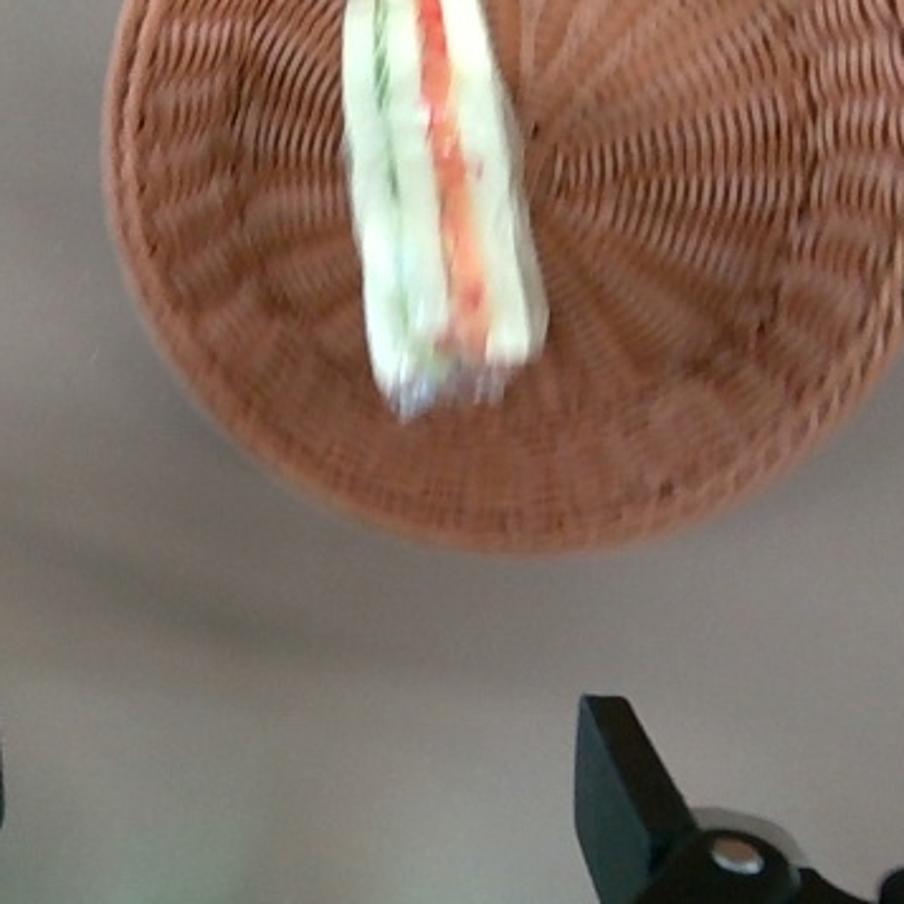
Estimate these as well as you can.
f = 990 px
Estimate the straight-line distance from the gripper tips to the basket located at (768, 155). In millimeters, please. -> About 291 millimetres.
